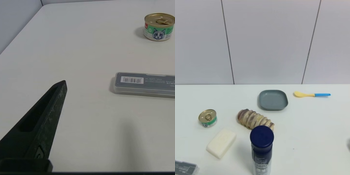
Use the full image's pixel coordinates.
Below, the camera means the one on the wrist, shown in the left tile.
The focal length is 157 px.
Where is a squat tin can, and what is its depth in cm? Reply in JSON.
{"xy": [159, 27], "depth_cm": 31.3}
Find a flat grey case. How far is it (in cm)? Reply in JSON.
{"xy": [157, 84], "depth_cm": 22.4}
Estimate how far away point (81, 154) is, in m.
0.17
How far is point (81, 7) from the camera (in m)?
0.52
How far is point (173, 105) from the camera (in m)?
0.21
